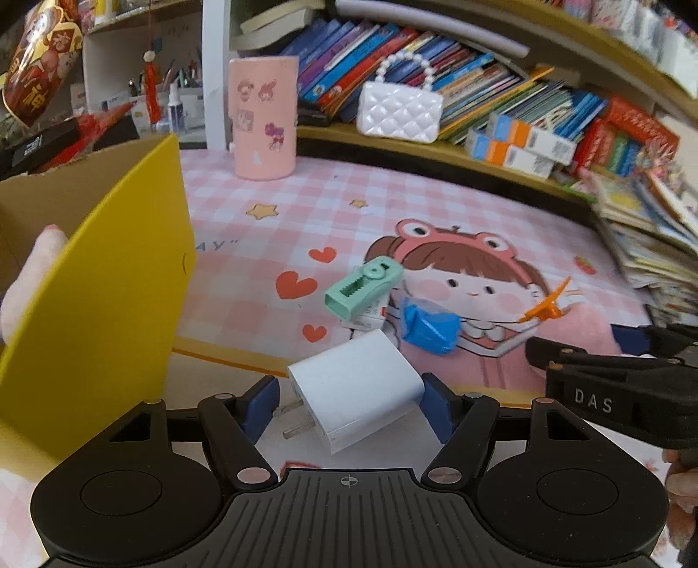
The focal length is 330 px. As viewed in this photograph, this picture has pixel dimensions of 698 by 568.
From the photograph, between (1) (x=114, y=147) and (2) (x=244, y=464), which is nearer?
(2) (x=244, y=464)

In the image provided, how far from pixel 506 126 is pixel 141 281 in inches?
19.28

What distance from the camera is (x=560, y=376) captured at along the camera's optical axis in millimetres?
130

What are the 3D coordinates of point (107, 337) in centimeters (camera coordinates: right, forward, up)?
(-10.6, 11.2, -1.6)

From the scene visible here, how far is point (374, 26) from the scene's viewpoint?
372mm

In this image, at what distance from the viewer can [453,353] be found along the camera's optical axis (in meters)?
0.22

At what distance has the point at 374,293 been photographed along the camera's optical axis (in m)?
0.22

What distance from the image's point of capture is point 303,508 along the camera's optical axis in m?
0.05

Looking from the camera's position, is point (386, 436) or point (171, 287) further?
point (171, 287)

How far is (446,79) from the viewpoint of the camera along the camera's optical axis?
1.333ft

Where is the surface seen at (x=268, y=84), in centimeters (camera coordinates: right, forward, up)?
(-9.3, 29.9, 24.3)

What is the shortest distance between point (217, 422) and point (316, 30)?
55.8 centimetres

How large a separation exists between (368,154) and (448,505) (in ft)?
1.66

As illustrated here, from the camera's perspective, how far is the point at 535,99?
15.55 inches

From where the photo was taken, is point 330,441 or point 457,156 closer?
point 330,441

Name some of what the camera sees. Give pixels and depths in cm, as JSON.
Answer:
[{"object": "yellow cardboard box", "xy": [100, 279], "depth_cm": 10.7}, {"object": "worktop", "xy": [392, 209], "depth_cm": 35.9}, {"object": "crumpled blue wrapper", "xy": [430, 326], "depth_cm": 20.7}, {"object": "white two-pin plug-in charger block", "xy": [356, 388], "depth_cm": 13.1}]

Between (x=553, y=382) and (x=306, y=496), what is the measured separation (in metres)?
0.14

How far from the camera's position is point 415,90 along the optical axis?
1.282ft
